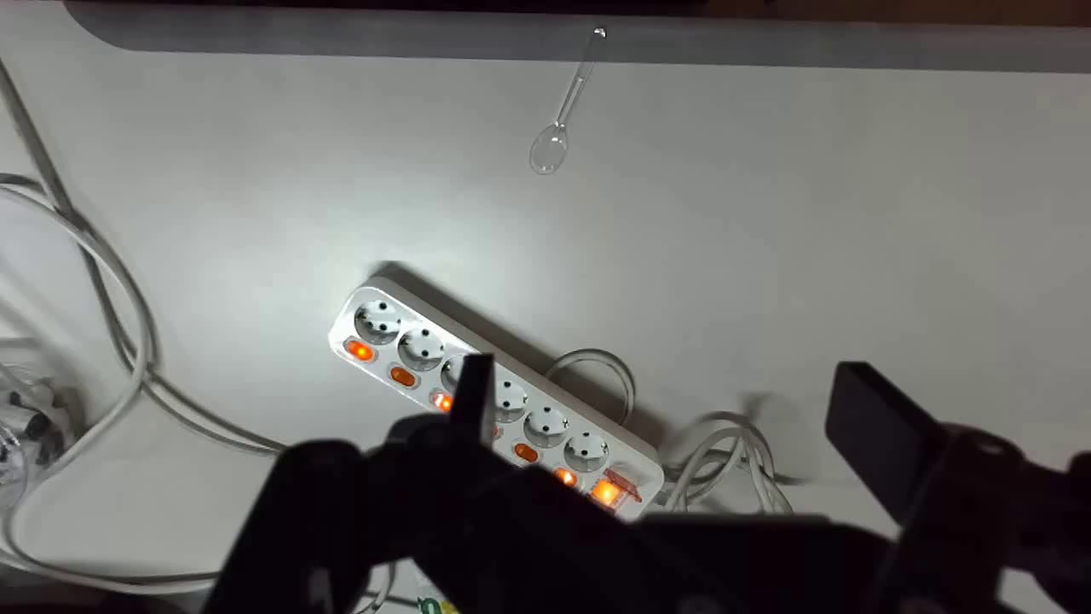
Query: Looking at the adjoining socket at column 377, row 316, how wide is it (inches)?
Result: 1.4
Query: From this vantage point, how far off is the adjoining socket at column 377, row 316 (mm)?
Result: 531
